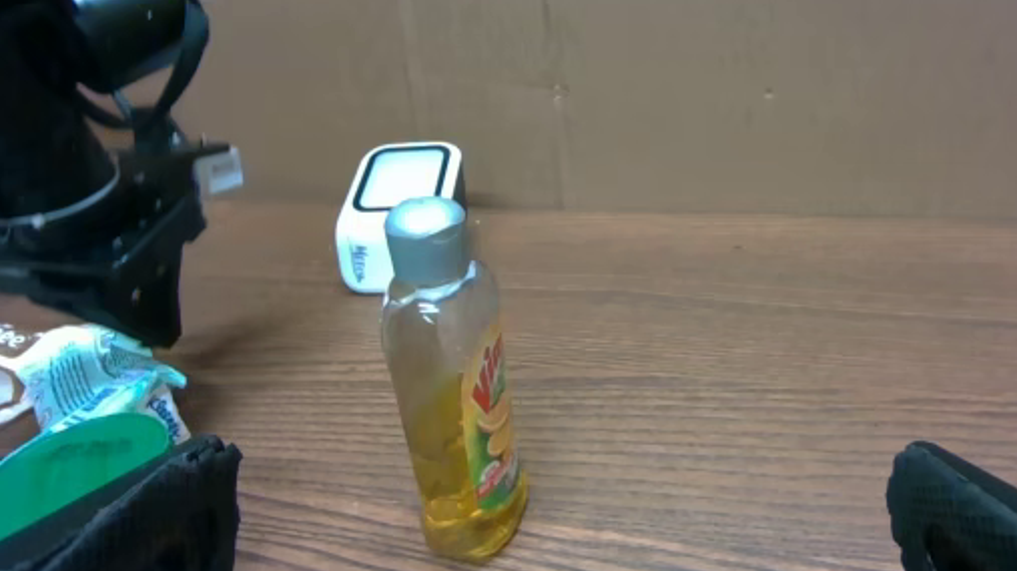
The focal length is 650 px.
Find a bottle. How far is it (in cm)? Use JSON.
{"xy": [440, 315], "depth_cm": 24.9}
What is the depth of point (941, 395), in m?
0.372
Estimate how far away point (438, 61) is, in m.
0.621
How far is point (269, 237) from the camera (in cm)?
64.1
